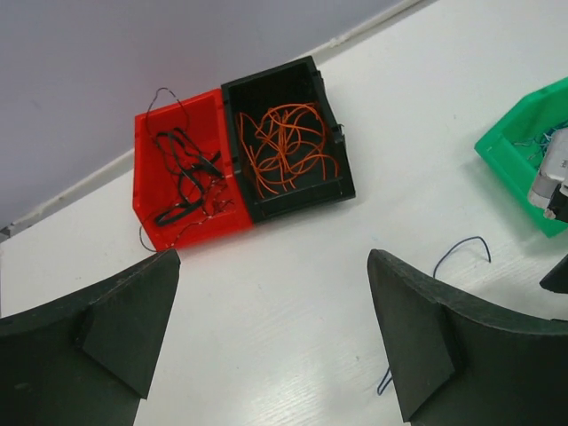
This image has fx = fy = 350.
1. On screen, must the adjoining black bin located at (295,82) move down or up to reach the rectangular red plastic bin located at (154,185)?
down
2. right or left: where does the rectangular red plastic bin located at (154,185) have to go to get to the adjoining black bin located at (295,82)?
right
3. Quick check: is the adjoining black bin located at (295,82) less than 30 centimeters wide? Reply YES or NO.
YES
